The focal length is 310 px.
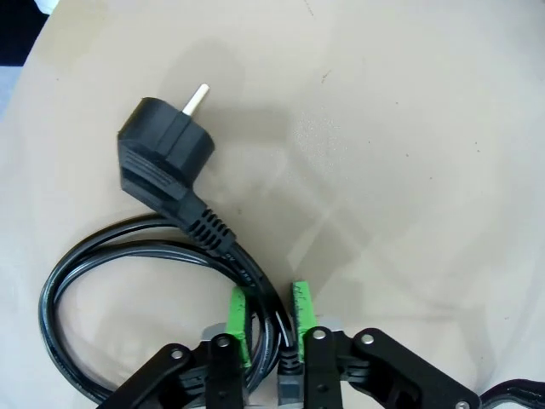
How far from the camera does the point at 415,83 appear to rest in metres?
0.14

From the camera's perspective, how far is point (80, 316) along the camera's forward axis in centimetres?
16.0

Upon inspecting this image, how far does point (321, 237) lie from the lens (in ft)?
0.50

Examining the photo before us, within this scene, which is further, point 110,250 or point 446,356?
point 446,356

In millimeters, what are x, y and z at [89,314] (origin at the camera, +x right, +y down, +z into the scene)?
(-113, 66, 160)

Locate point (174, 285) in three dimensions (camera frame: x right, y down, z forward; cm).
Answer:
(-5.2, 4.1, 15.6)

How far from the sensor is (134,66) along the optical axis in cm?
12.9

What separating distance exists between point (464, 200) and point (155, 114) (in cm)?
16.2

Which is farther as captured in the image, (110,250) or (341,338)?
(110,250)

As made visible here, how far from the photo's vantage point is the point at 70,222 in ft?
0.48

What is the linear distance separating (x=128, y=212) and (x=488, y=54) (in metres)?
0.22

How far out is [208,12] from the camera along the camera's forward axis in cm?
12.5

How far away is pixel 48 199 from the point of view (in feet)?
0.47

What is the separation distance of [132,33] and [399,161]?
0.489 feet

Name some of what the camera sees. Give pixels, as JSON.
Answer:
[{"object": "coiled black cable", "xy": [129, 256]}]

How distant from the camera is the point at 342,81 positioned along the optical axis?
135mm

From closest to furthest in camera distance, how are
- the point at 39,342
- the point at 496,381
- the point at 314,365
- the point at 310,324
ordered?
the point at 314,365 → the point at 310,324 → the point at 39,342 → the point at 496,381

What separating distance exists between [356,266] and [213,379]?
0.328 ft
